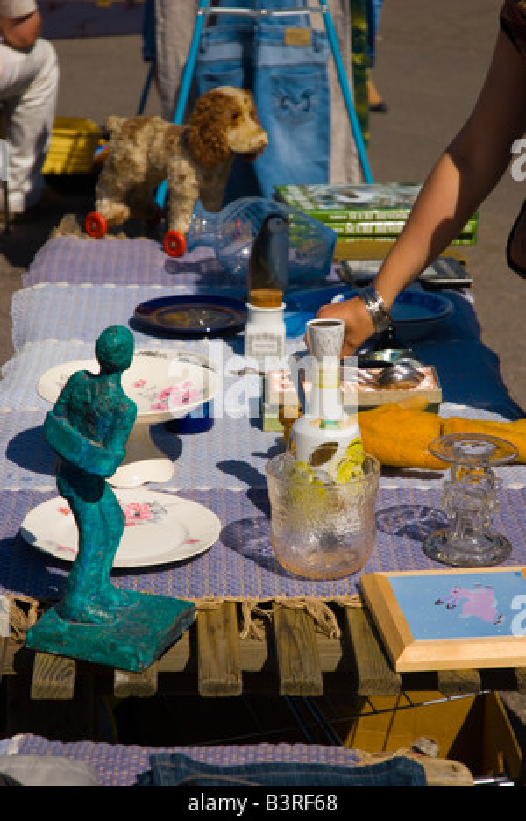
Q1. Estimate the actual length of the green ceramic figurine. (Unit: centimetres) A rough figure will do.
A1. 31

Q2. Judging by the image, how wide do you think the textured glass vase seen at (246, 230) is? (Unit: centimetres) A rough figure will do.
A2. 13

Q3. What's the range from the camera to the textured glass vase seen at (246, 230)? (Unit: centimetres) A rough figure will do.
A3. 269

